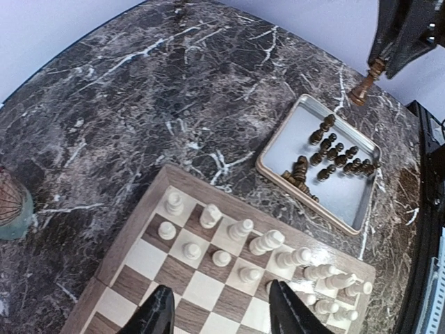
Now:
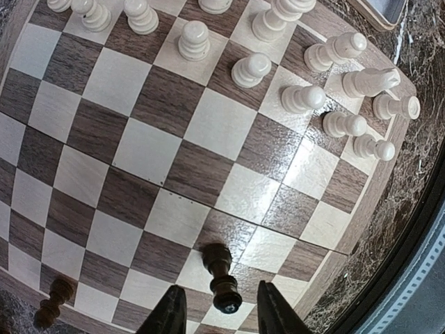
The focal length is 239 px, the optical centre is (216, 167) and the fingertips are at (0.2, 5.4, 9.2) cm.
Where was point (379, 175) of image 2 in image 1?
[353, 327]
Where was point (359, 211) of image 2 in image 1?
out of view
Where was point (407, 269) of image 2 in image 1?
out of view
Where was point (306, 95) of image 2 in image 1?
[305, 297]
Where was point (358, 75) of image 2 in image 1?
[334, 279]
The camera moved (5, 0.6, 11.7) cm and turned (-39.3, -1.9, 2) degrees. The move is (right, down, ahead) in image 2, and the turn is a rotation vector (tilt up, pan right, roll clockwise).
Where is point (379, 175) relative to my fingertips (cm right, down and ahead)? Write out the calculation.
Same point in image 1: (353, 327)
Lens distortion: too large to triangulate
Depth by eye ≈ 14.3 cm
Right of the camera ≈ 11.6 cm
Down from the camera ≈ 0.5 cm
From the fingertips = (right, down, depth) - fingertips = (11.6, 0.5, 14.3) - (0.2, 5.4, 9.2) = (11.4, -4.9, 5.1) cm
Between the fingers? no
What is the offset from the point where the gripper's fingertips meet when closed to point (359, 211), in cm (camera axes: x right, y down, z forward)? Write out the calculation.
Same point in image 1: out of view, so can't triangulate
Depth by eye ≈ 14.7 cm
Right of the camera ≈ 10.2 cm
Down from the camera ≈ 3.1 cm
From the fingertips = (right, down, depth) - fingertips = (10.2, 3.1, 14.7) - (0.2, 5.4, 9.2) = (10.0, -2.3, 5.5) cm
Between the fingers? no
